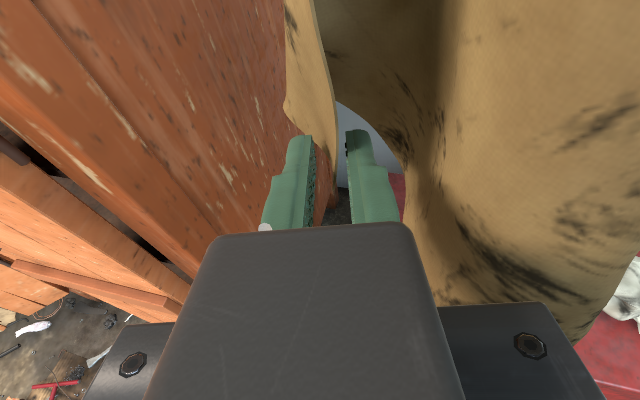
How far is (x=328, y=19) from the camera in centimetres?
17.2

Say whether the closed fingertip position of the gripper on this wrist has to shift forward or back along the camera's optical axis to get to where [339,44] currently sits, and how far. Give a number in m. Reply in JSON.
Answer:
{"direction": "forward", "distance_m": 0.023}

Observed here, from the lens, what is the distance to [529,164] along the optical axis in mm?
104

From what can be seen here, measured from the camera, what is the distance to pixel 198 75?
34.6 cm

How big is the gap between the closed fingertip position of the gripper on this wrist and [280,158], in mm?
444

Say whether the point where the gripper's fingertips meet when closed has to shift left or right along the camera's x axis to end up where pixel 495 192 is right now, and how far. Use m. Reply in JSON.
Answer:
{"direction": "right", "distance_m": 0.058}

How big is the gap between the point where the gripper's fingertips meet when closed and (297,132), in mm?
516

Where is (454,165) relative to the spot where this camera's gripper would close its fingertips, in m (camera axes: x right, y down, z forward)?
(0.051, 0.011, -0.024)

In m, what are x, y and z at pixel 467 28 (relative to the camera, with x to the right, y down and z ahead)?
(0.051, -0.059, 0.117)

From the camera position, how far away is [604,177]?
3.71 inches

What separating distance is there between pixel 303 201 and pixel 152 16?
25.7 cm

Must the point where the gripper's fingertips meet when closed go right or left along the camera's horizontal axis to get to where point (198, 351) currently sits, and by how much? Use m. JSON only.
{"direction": "left", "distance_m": 0.018}

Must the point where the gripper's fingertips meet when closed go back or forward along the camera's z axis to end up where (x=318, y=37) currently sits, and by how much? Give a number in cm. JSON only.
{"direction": "back", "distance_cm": 6.3}

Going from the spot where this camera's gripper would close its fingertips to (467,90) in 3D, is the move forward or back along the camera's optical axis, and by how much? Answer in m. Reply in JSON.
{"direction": "back", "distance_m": 0.046}

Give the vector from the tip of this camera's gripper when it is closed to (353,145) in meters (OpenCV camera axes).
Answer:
(0.009, 0.002, -0.020)

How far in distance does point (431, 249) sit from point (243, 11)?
14.60 inches

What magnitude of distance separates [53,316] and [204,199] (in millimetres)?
1041

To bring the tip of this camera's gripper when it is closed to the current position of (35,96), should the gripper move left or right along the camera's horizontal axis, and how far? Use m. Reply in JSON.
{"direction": "left", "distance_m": 0.170}

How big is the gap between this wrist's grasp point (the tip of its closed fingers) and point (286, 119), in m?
0.454

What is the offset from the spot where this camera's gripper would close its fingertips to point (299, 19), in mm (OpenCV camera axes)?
(-12, -36, -50)
